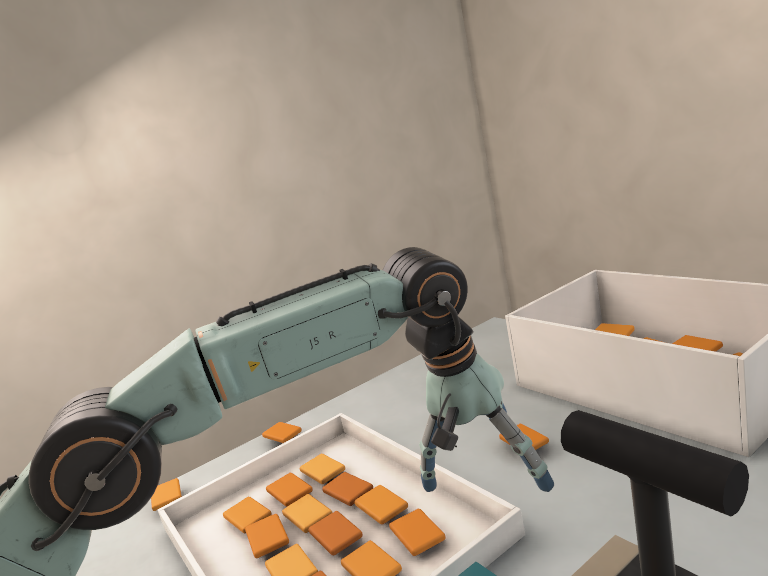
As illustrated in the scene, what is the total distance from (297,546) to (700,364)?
90.3cm

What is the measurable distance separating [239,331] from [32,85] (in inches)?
82.85

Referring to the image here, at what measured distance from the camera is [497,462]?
1335 mm

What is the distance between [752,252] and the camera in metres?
2.408

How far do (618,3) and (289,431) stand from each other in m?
2.278

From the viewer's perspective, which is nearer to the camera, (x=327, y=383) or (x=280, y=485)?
(x=280, y=485)

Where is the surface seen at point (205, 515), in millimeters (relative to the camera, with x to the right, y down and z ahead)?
(-427, 544, 1372)

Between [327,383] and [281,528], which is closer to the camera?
[281,528]

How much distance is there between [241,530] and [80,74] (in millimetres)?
1838

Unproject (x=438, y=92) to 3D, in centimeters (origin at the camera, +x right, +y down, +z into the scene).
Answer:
(30.2, -108.3, 318.0)

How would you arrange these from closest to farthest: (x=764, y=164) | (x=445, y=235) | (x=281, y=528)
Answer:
1. (x=281, y=528)
2. (x=764, y=164)
3. (x=445, y=235)

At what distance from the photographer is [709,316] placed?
1.564 m

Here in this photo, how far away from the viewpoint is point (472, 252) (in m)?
3.446

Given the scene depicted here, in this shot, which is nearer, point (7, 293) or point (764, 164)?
point (7, 293)

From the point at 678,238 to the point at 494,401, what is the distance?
7.820 feet

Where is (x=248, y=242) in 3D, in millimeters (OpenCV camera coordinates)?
(-622, -209, 2634)

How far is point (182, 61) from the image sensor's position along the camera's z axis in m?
2.393

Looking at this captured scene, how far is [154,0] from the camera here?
2.309 meters

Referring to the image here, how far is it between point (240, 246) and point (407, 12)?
5.015 ft

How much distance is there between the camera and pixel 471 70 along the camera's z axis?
10.833ft

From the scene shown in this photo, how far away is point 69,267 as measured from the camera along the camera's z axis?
2.228 metres

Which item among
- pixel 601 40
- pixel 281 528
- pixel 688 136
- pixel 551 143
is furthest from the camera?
pixel 551 143

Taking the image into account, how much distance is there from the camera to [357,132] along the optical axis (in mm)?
2908
